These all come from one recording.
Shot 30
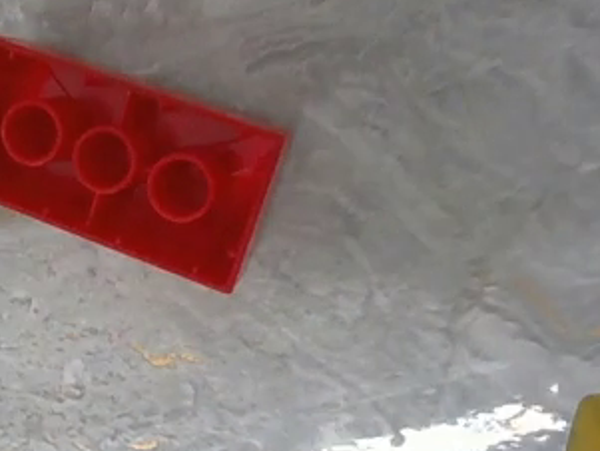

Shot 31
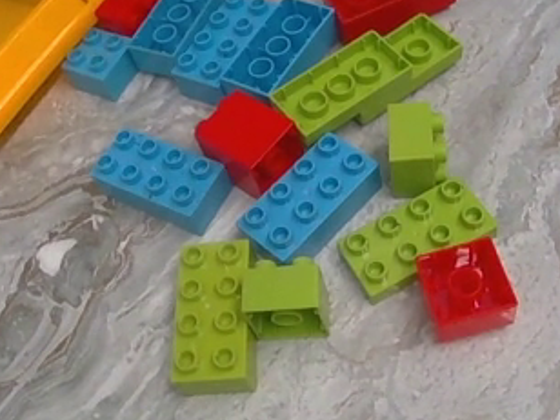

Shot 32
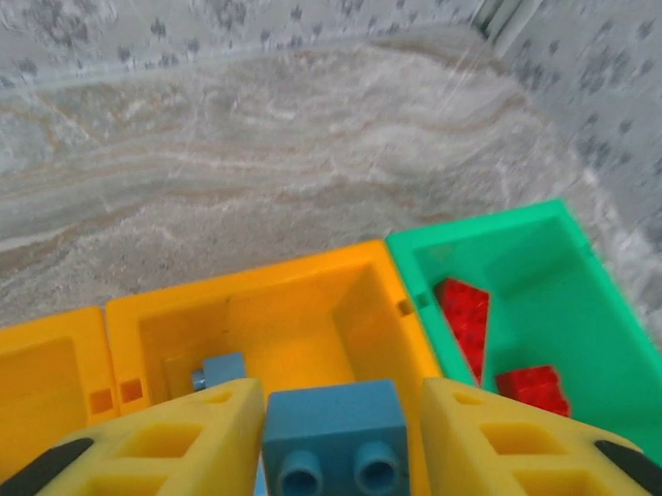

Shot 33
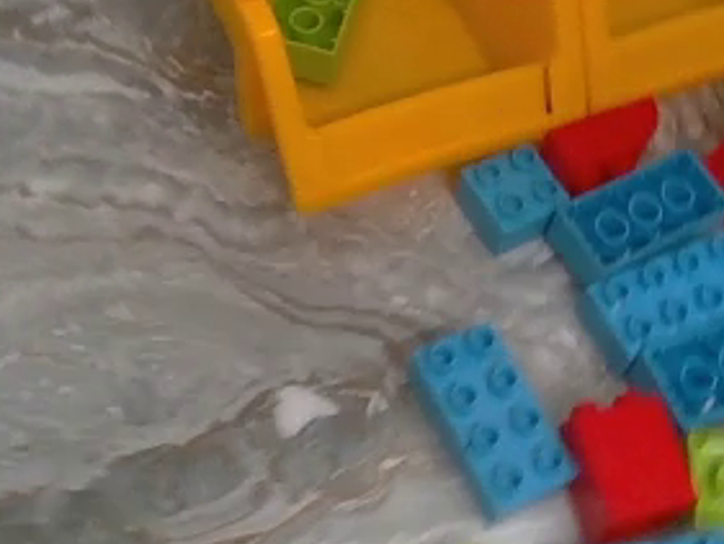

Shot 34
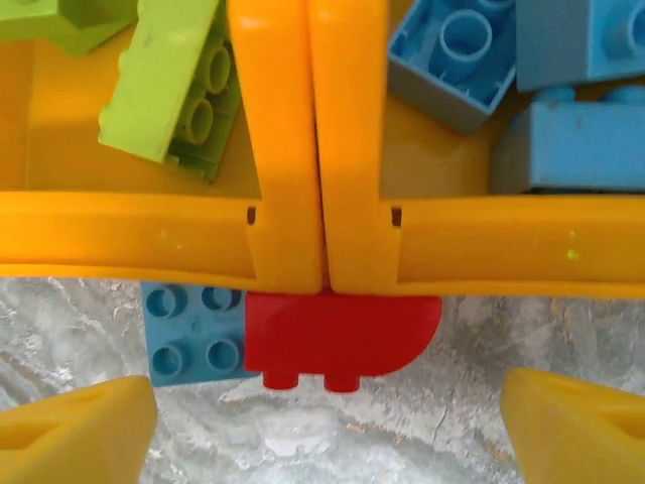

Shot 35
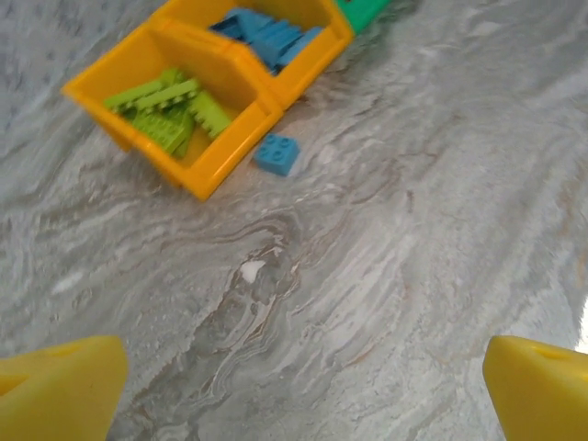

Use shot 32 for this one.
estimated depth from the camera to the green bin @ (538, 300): 255 millimeters
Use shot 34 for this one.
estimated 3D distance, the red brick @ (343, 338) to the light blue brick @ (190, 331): 44 millimeters
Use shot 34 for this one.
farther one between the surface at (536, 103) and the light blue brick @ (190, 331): the light blue brick @ (190, 331)
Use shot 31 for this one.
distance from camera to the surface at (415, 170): 314 millimeters
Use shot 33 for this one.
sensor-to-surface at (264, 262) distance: 385 millimeters
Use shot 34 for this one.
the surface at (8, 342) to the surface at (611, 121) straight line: 191 millimeters
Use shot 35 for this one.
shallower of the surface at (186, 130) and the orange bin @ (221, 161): the orange bin @ (221, 161)
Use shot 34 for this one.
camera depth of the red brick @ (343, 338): 95 millimeters
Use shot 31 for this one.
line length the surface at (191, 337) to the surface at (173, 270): 50 millimeters
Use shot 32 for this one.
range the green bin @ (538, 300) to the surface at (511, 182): 129 millimeters
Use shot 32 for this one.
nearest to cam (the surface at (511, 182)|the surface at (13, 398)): the surface at (13, 398)
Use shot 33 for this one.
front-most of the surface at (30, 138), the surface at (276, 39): the surface at (276, 39)
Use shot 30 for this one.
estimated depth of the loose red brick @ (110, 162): 149 millimeters
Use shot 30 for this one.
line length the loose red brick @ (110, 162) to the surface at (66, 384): 60 millimeters
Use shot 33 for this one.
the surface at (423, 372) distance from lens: 348 millimeters
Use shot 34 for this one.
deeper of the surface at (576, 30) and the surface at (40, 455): the surface at (576, 30)
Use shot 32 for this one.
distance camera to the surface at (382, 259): 188 millimeters
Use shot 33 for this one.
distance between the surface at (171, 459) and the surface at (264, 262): 84 millimeters
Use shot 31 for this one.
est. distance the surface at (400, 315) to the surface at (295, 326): 45 millimeters
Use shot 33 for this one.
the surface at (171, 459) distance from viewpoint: 344 millimeters
